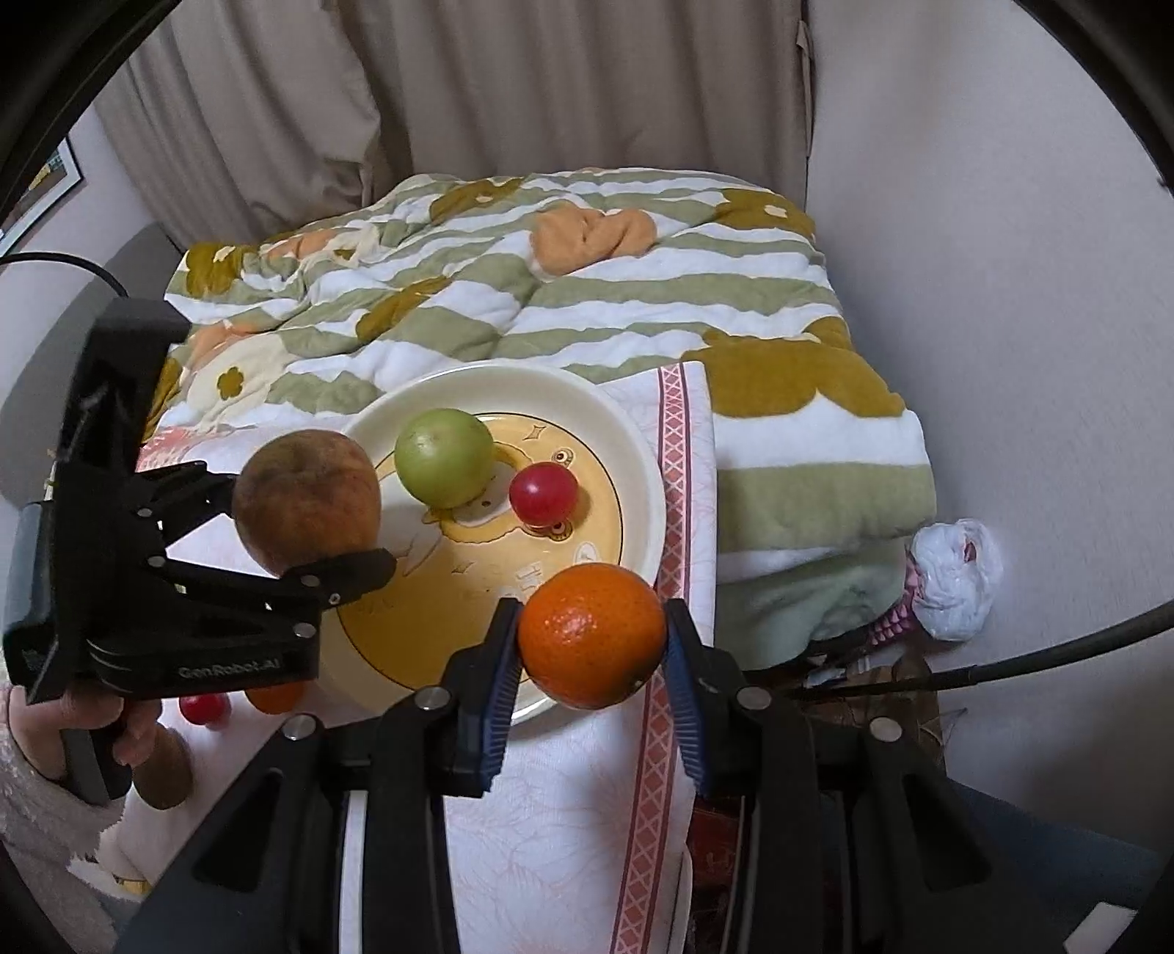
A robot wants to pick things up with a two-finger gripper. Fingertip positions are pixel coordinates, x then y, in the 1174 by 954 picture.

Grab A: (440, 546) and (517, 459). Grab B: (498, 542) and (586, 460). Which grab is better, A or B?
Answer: B

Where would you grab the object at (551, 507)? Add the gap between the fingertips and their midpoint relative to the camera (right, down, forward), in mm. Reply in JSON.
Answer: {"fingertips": [[497, 525], [599, 481]], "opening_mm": 55, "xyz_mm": [-20, 1, 221]}

